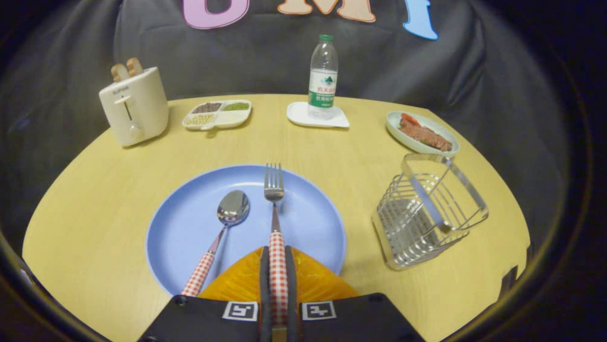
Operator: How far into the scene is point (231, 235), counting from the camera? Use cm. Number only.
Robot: 19.4
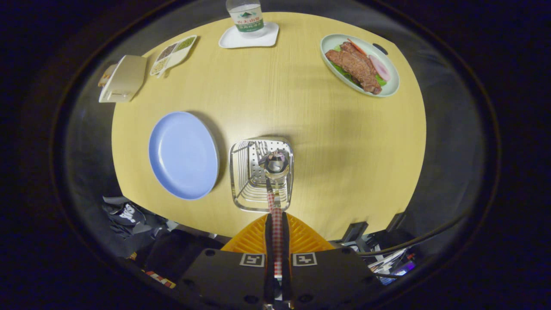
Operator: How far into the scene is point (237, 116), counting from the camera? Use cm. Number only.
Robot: 25.7
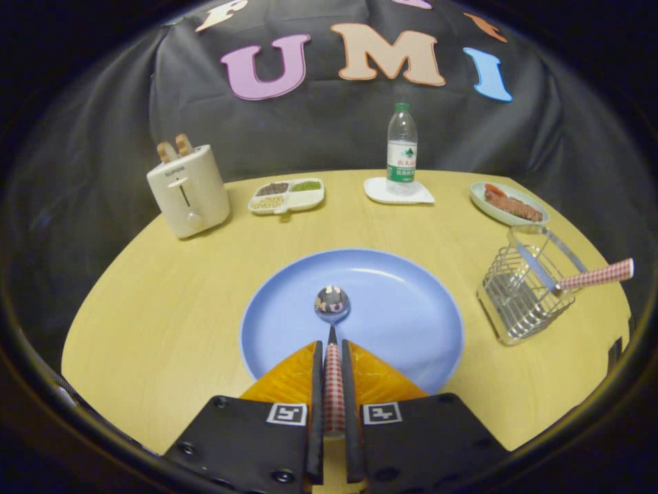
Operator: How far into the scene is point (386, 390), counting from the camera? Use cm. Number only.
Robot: 7.8
